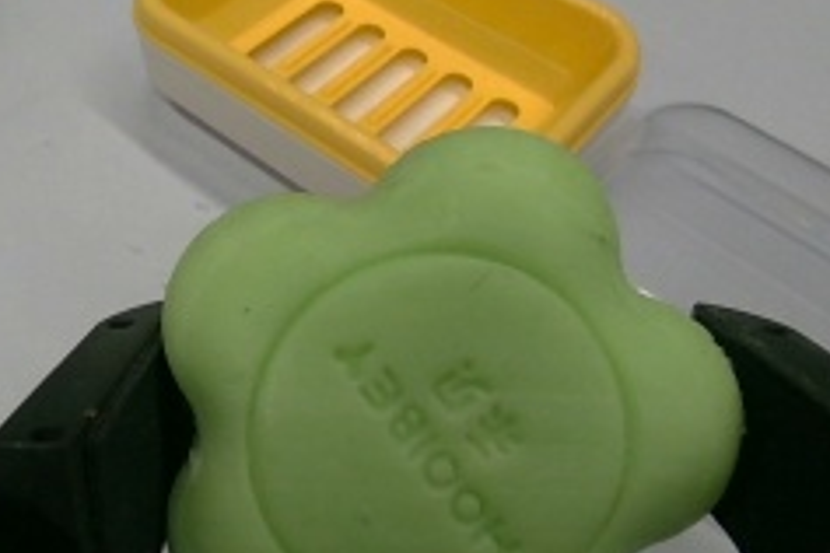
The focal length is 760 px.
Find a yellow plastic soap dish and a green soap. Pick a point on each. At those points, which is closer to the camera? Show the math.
Yellow plastic soap dish: pixel (351, 36), depth ≈ 24.8 cm
Green soap: pixel (467, 407), depth ≈ 7.1 cm
Depths: 7.1 < 24.8
Closer to the camera: green soap
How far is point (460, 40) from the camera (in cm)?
24.4
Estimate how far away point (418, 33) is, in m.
0.248
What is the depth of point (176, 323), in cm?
7.4
